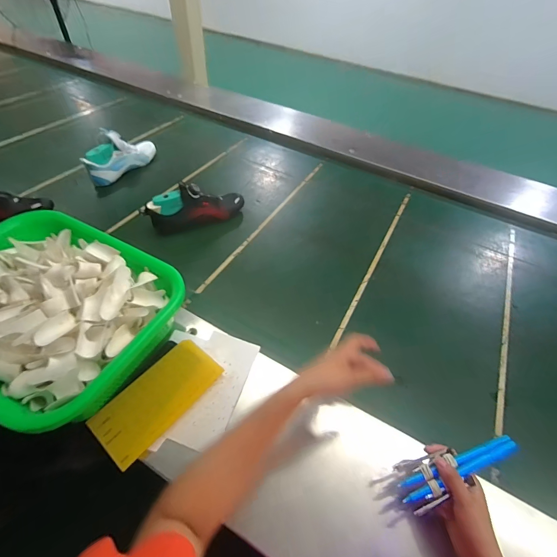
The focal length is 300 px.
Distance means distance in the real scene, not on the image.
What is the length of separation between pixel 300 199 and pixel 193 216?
0.327m

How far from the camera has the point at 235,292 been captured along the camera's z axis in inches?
31.89

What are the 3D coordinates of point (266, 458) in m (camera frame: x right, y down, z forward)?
(-0.018, 0.256, 0.431)

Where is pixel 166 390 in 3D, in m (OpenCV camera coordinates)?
(-0.183, 0.183, 0.496)

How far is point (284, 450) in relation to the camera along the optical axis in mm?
444

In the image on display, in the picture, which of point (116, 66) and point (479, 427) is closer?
point (479, 427)

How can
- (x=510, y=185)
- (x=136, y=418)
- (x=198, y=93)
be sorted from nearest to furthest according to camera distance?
(x=136, y=418)
(x=510, y=185)
(x=198, y=93)

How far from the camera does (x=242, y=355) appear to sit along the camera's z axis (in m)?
0.553

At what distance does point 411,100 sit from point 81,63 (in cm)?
213.8

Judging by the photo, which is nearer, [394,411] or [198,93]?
[394,411]

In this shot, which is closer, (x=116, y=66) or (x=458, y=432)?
(x=458, y=432)

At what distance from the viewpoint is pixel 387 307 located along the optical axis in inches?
28.78

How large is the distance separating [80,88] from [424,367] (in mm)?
1668

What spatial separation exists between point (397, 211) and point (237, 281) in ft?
1.726

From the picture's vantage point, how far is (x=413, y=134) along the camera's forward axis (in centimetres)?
213.3

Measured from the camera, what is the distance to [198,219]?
779 mm

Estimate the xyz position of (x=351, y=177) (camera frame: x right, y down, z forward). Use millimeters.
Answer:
(239, -329, 988)

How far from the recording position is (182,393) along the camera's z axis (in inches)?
19.56

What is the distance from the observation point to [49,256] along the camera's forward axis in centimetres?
53.4

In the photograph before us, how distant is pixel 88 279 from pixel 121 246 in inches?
3.24

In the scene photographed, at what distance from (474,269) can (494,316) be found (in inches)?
6.09

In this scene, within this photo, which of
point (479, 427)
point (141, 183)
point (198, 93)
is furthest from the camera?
point (198, 93)

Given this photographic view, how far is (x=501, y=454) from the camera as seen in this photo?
399mm
